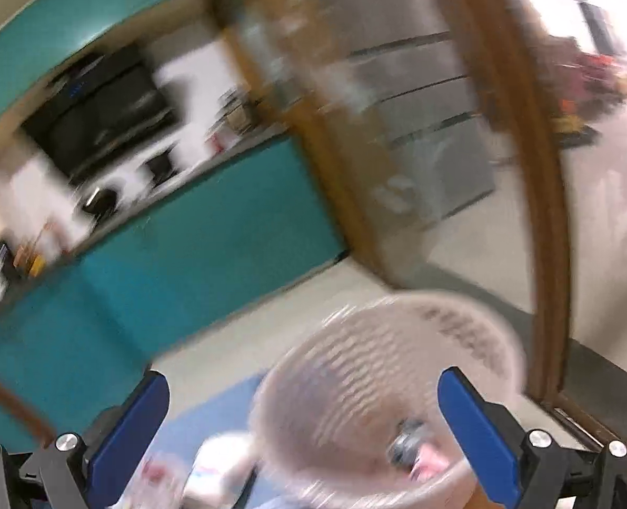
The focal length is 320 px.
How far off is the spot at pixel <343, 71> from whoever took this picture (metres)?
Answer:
Close to 0.77 metres.
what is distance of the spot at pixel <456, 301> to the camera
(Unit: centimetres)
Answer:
The spot at pixel <456, 301> sits about 34 centimetres away.
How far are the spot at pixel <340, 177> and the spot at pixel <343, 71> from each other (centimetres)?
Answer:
Looks like 54 centimetres.
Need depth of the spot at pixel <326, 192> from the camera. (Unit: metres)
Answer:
1.57 metres or so.
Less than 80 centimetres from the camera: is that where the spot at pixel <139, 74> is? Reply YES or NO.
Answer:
NO
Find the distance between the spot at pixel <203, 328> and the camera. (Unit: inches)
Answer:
About 64 inches from the camera.
